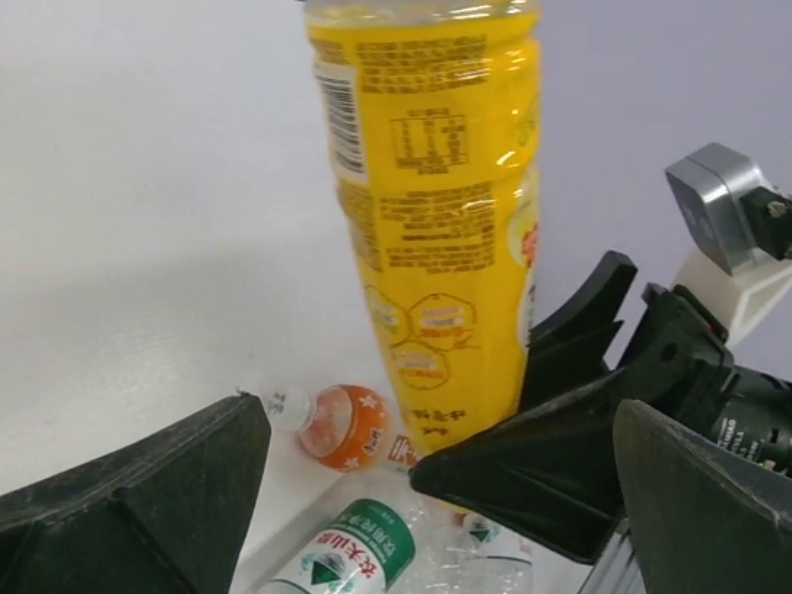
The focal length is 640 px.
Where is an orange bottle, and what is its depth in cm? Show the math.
Pixel: (343, 421)
Opposite edges: (341, 386), (341, 470)
Apparent span = 470 - 386 = 84 px
True span ≈ 6.0 cm
Depth = focal length * true span / apparent span = 640 * 6.0 / 84 = 45.7 cm
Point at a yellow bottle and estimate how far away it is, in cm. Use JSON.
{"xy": [425, 47], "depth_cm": 15.7}
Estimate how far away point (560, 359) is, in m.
0.292
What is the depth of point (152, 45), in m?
0.471
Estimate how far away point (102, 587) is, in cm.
8.3
